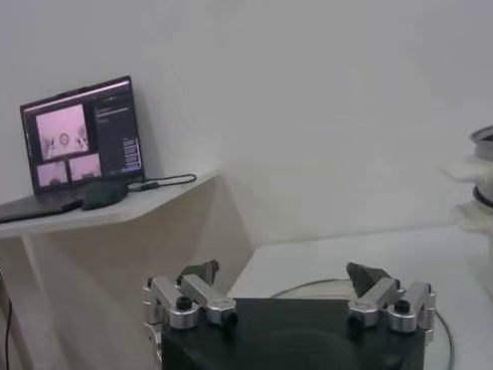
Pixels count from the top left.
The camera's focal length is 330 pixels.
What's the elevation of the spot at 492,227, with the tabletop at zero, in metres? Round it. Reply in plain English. The spot at 492,227 is 0.13 m above the tabletop.
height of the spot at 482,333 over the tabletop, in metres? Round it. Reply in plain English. The spot at 482,333 is 0.00 m above the tabletop.
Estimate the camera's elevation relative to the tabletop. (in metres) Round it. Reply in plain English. The lens's height over the tabletop is 0.31 m.
